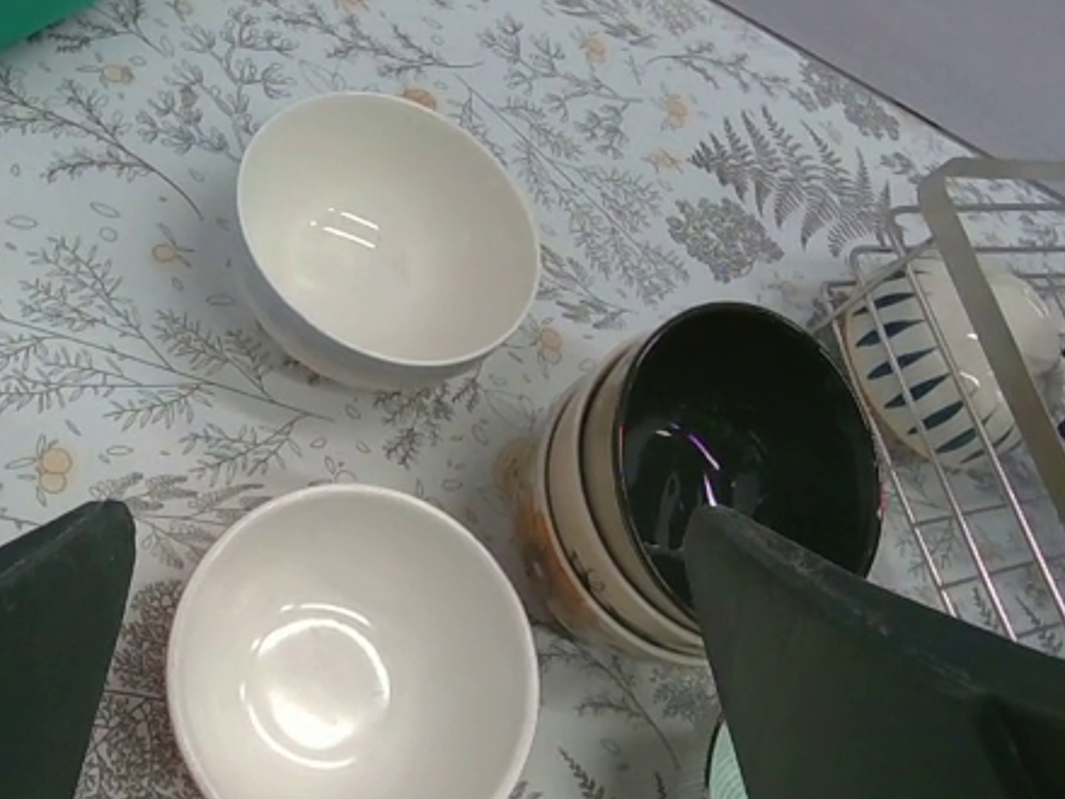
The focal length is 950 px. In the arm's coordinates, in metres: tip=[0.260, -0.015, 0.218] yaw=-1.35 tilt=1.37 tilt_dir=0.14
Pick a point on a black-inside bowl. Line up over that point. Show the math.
Black-inside bowl: at (739, 415)
Where the gripper would land: (200, 700)
Offset right in the image ≈ 0.175 m
Offset up in the image ≈ 0.107 m
Image right, in the arm's axes = (cos(yaw), sin(yaw)) = (cos(-1.35), sin(-1.35)) = (0.219, -0.976)
Image up, in the arm's axes = (-sin(yaw), cos(yaw)) = (0.976, 0.219)
Move = offset right · image right + offset up · image up = 0.175 · (0.219, -0.976) + 0.107 · (0.976, 0.219) = (0.143, -0.147) m
Target = tip + move = (0.260, -0.015) + (0.143, -0.147) = (0.403, -0.162) m
Length of the move = √(0.143² + (-0.147)²) = 0.205 m
Lined up before moving (within 0.02 m)? 0.205 ≥ 0.02, so no
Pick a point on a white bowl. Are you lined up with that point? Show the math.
White bowl: at (352, 664)
Where the gripper would land: (200, 700)
Offset right in the image ≈ 0.056 m
Offset up in the image ≈ 0.022 m
Image right, in the arm's axes = (cos(yaw), sin(yaw)) = (cos(-1.35), sin(-1.35)) = (0.219, -0.976)
Image up, in the arm's axes = (-sin(yaw), cos(yaw)) = (0.976, 0.219)
Move = offset right · image right + offset up · image up = 0.056 · (0.219, -0.976) + 0.022 · (0.976, 0.219) = (0.034, -0.050) m
Target = tip + move = (0.260, -0.015) + (0.034, -0.050) = (0.294, -0.065) m
Length of the move = √(0.034² + (-0.050)²) = 0.060 m
Lined up (within 0.02 m)? 0.060 ≥ 0.02, so no
